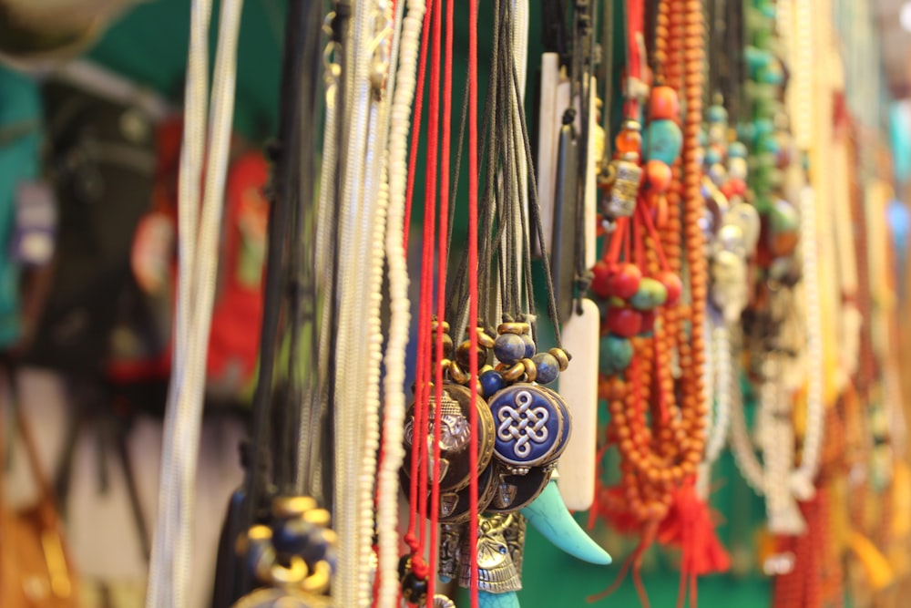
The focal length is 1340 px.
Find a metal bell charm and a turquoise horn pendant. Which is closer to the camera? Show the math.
Metal bell charm: at (624, 187), depth ≈ 46.1 cm
Turquoise horn pendant: at (563, 527), depth ≈ 40.3 cm
Depths: 40.3 < 46.1
Closer: turquoise horn pendant
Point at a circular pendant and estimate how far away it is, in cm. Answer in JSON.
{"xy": [454, 436], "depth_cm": 37.1}
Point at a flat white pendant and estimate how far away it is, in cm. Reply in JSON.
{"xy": [580, 407], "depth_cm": 42.6}
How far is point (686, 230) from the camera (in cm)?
50.2
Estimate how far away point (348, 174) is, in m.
0.361
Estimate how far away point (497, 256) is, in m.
0.403
